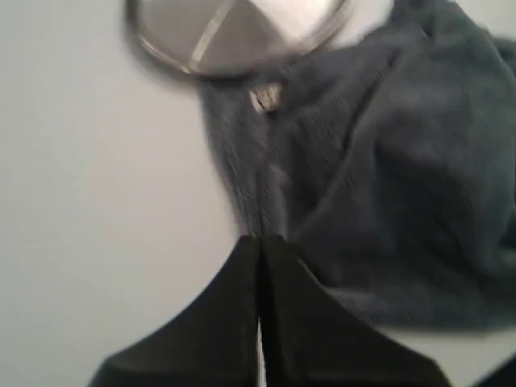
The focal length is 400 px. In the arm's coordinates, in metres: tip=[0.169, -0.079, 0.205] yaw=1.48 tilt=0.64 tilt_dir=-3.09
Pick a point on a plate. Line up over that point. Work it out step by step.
Plate: at (233, 33)
Where the gripper would land: (284, 285)
Gap right in the image ≈ -0.053 m
Gap up in the image ≈ 0.262 m
Image right, in the arm's axes = (cos(yaw), sin(yaw)) = (cos(1.48), sin(1.48)) = (0.091, 0.996)
Image up, in the arm's axes = (-sin(yaw), cos(yaw)) = (-0.996, 0.091)
Move = gap right × image right + gap up × image up = -0.053 × (0.091, 0.996) + 0.262 × (-0.996, 0.091) = (-0.266, -0.029) m
Target = tip + move = (0.169, -0.079) + (-0.266, -0.029) = (-0.097, -0.108) m
Length of the move = √((-0.266)² + (-0.029)²) = 0.268 m
Lined up before the move (within 0.02 m)? 0.268 ≥ 0.02, so no
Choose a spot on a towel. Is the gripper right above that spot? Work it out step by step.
Towel: at (380, 161)
Where the gripper would land: (284, 285)
Gap right in the image ≈ 0.072 m
Gap up in the image ≈ 0.088 m
Image right, in the arm's axes = (cos(yaw), sin(yaw)) = (cos(1.48), sin(1.48)) = (0.091, 0.996)
Image up, in the arm's axes = (-sin(yaw), cos(yaw)) = (-0.996, 0.091)
Move = gap right × image right + gap up × image up = 0.072 × (0.091, 0.996) + 0.088 × (-0.996, 0.091) = (-0.081, 0.080) m
Target = tip + move = (0.169, -0.079) + (-0.081, 0.080) = (0.088, 0.001) m
Length of the move = √((-0.081)² + 0.080²) = 0.114 m
Lined up (within 0.02 m)? 0.114 ≥ 0.02, so no
